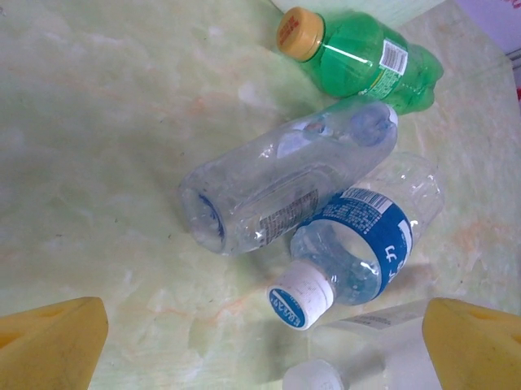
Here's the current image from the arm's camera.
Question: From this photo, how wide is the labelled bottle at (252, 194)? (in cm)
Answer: Just about 5.1 cm.

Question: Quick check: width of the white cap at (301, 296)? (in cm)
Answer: Best guess: 3.3 cm.

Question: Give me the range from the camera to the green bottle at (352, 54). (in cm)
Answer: It's about 22.1 cm away.

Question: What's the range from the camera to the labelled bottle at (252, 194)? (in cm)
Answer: Depth: 14.7 cm.

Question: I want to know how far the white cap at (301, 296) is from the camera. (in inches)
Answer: Looks like 6.3 in.

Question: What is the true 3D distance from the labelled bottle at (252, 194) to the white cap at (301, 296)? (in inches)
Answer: approx 2.3 in

